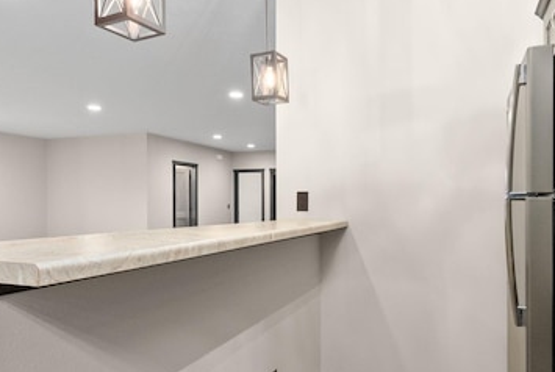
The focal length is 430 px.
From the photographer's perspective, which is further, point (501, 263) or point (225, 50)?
point (225, 50)

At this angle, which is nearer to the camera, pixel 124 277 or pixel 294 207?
pixel 124 277

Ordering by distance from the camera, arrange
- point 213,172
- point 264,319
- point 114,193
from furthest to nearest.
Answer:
1. point 213,172
2. point 114,193
3. point 264,319

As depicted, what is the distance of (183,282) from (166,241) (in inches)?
11.2

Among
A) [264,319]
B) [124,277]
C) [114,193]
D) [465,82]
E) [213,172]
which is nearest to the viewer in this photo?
[124,277]

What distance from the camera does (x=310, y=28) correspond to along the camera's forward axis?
2.62 m

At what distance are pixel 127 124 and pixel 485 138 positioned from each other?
668 cm

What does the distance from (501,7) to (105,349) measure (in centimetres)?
229

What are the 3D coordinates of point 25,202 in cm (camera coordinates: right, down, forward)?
(-487, 37, 912)

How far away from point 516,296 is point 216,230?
1.08 metres

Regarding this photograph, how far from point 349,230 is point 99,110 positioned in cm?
535

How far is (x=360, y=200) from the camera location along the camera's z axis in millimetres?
2398

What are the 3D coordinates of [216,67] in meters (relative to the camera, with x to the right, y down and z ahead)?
(-0.59, -1.18, 4.60)

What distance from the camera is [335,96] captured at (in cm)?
250

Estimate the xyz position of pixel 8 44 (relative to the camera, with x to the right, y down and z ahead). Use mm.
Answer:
(-2280, -1194, 4144)

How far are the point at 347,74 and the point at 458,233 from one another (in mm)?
1082

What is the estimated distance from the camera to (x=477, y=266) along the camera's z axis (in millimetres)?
2101

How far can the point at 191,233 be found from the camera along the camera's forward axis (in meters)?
1.36

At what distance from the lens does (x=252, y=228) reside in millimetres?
1616

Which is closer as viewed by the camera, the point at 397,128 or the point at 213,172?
the point at 397,128

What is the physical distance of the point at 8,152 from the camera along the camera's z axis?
8882 mm

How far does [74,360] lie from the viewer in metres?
0.98

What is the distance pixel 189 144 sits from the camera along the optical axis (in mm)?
9936
